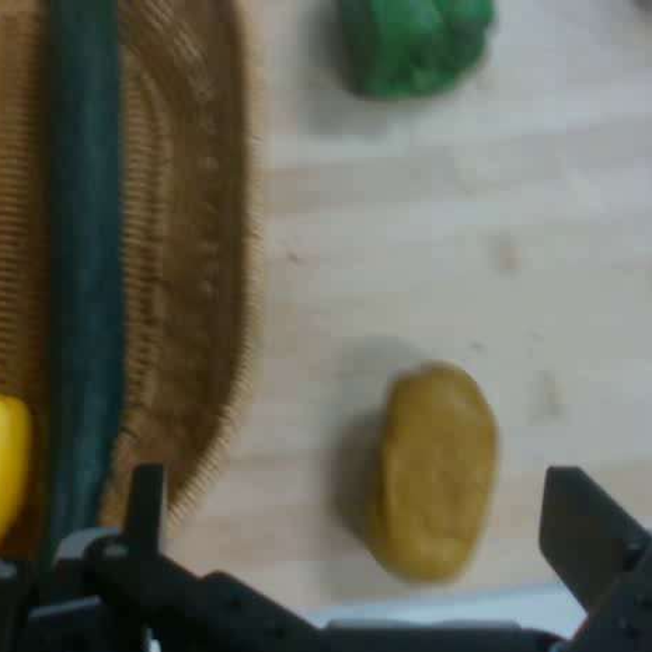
To put a marker next to the brownish potato on the side nearest the cucumber, should it go on the left or right of the brownish potato in the photo? -> left
If the photo were rotated a quarter turn counterclockwise, would the wooden cutting board seen at (432, 253) end up nearer the bottom or top? -> top
From the camera's view, is it untrue that the cucumber is not to the right of the brownish potato? -> no
